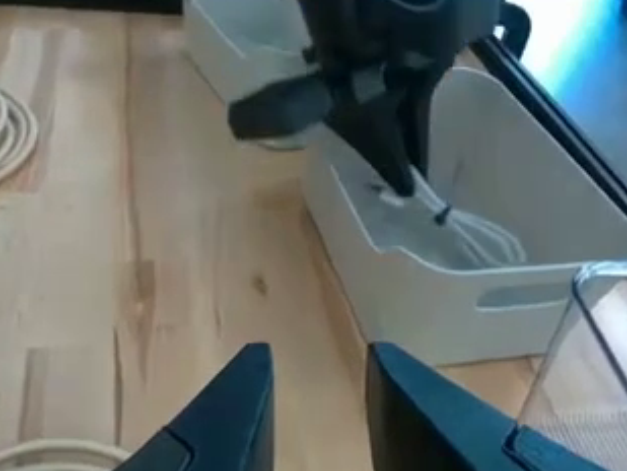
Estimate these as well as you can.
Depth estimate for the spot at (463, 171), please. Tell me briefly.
The spot at (463, 171) sits 19.3 inches from the camera.
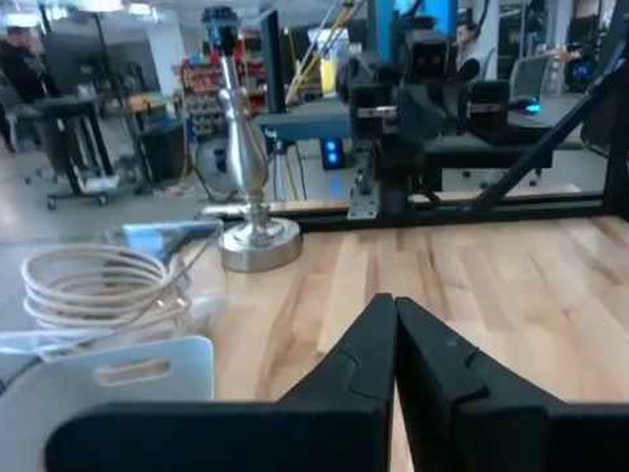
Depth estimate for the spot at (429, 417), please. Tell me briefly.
The spot at (429, 417) sits 2.7 inches from the camera.
